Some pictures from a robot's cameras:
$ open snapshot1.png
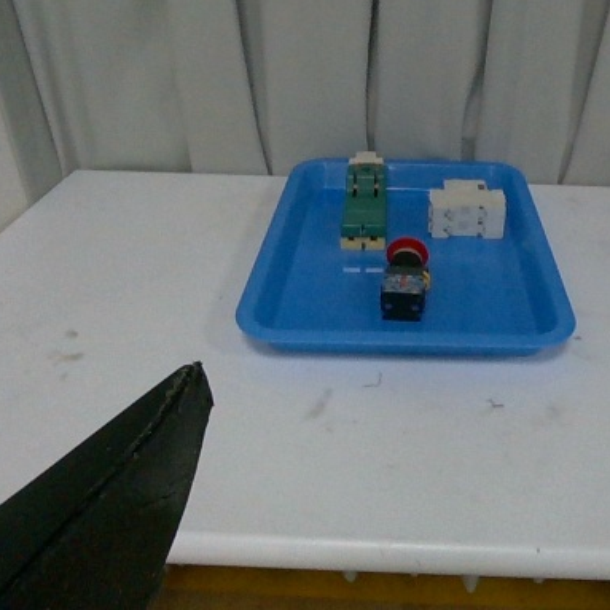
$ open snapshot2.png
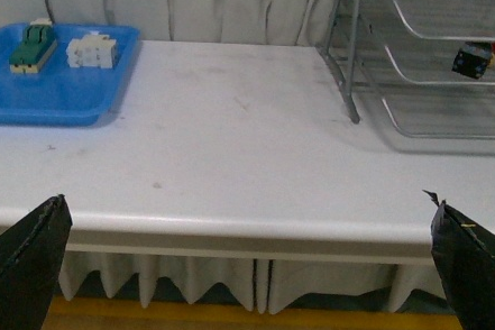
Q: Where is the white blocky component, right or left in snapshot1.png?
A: Right
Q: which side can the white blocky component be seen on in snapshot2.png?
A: Left
